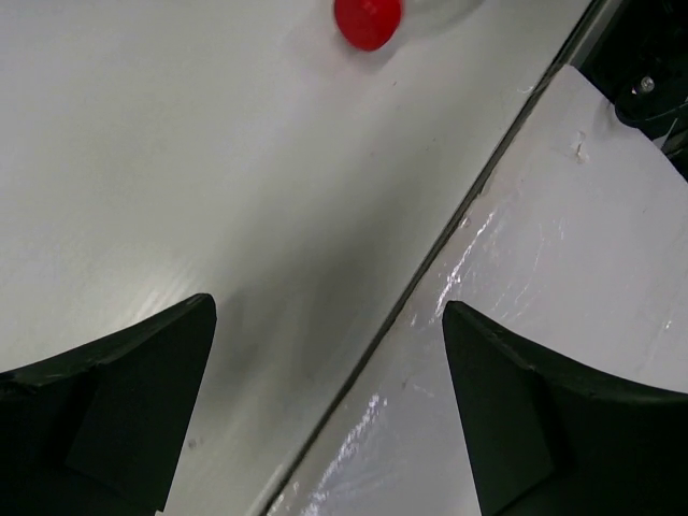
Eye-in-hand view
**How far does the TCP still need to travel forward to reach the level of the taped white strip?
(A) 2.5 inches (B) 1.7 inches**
(B) 1.7 inches

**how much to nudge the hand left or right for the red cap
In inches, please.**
Right by 0.7 inches.

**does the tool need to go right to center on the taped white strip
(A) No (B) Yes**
(B) Yes

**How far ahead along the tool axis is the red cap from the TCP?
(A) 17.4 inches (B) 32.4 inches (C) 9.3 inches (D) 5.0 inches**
(D) 5.0 inches

